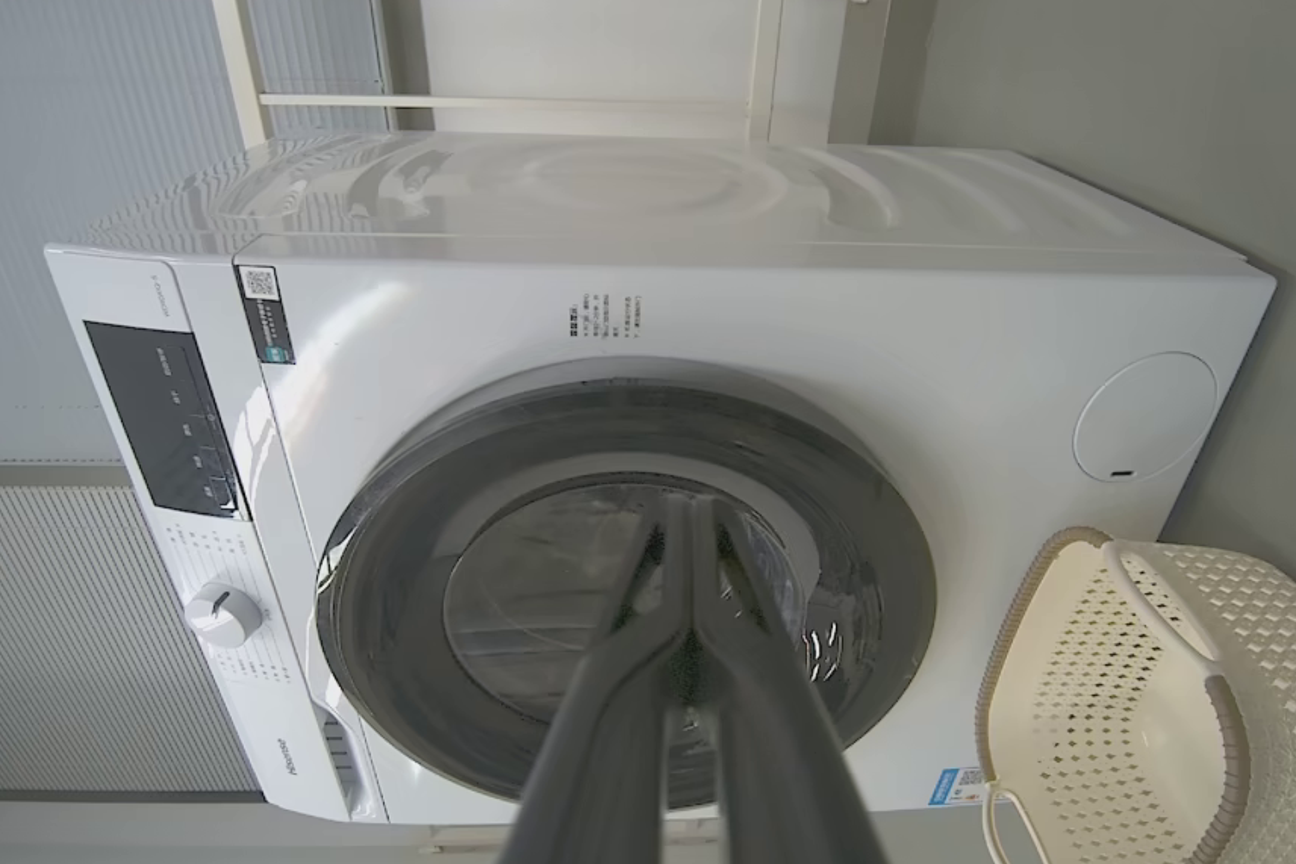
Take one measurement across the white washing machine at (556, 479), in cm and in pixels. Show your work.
Real size: about 73.8 cm
Endpoints: (133, 479), (1183, 479)
Apparent size = 1183 - 133 = 1050 px
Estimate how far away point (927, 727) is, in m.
0.67
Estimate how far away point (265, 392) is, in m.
0.46
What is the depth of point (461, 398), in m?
0.47
